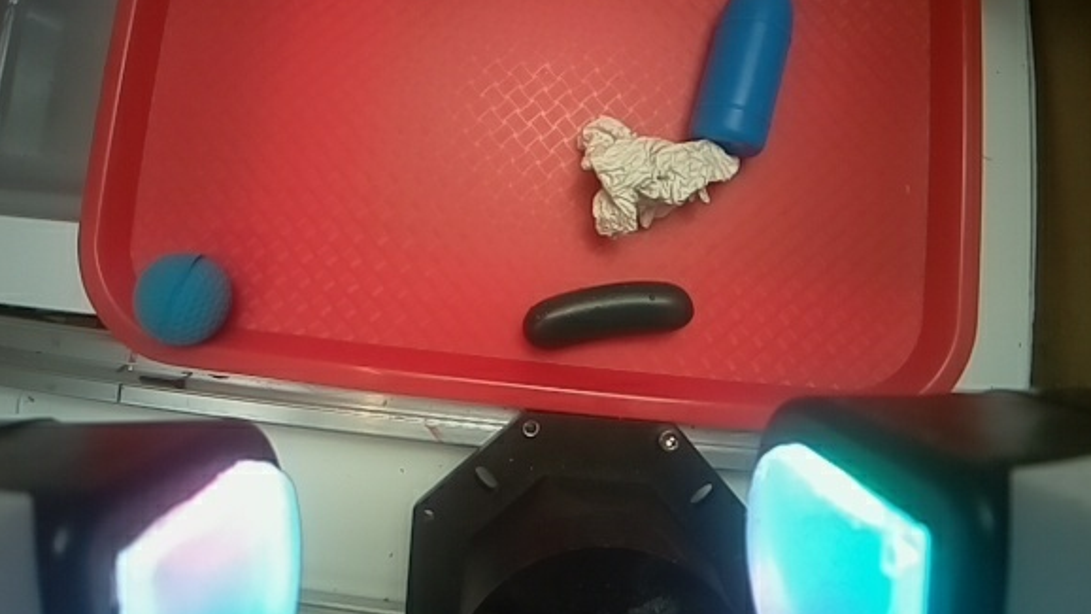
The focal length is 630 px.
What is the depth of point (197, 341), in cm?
27.0
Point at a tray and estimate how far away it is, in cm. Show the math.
Position in the image: (402, 50)
Edges: (110, 48), (978, 135)
Size in pixels = √((978 - 110)² + (135 - 48)²) = 872 px
Physical size ≈ 41.2 cm
Depth = focal length × physical size / size in pixels = 630 × 41.2 / 872 = 29.8 cm
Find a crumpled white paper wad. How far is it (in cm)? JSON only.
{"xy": [650, 169], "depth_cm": 25.6}
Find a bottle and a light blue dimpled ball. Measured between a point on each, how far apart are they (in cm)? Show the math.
Bottle: pixel (750, 53), depth ≈ 26.5 cm
Light blue dimpled ball: pixel (184, 297), depth ≈ 25.9 cm
Difference across the image ≈ 26.3 cm
Depth difference = 26.5 - 25.9 = 0.6 cm
Total distance = √(difference across the image² + depth difference²) = √(26.3² + 0.6²) = 26.3 cm
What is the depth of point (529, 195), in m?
0.290
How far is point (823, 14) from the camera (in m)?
0.296
